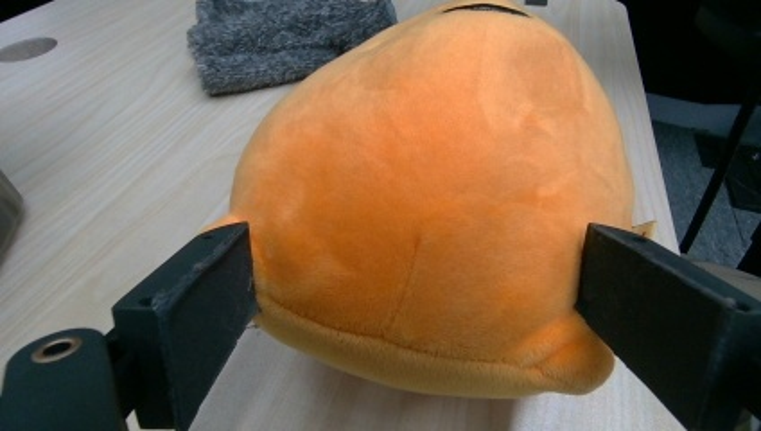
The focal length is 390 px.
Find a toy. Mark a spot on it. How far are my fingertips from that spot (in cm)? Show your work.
Where the fingertips would meet: at (413, 241), depth ≈ 11.4 cm
Toy: at (429, 196), depth ≈ 8.1 cm
Ahead = object depth - fingertip depth = 8.1 - 11.4 = -3.3 cm
Right of the fingertips ≈ 0.1 cm
Down from the fingertips ≈ -1.1 cm
Straight-line distance = √(ahead² + right² + down²) = √((-3.3)² + 0.1² + (-1.1)²) = 3.5 cm
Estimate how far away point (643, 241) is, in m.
0.08
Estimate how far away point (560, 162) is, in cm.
8.7
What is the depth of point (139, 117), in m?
0.27
